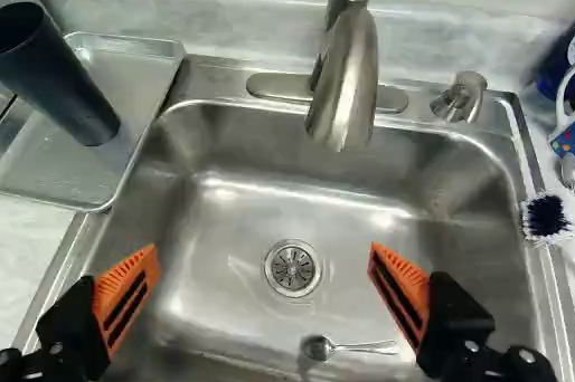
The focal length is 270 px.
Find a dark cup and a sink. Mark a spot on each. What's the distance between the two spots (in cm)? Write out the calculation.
Dark cup: at (48, 77), depth ≈ 29.2 cm
Sink: at (213, 258), depth ≈ 54.4 cm
Gap in the image plane ≈ 29.8 cm
Depth gap = 54.4 − 29.2 = 25.2 cm
Straight-line distance = √(gap in the image plane² + depth gap²) = √(29.8² + 25.2²) = 39.0 cm
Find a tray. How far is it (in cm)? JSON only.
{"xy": [48, 166], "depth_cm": 39.2}
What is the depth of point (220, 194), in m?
0.590
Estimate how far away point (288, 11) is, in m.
0.418
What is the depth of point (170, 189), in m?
0.505
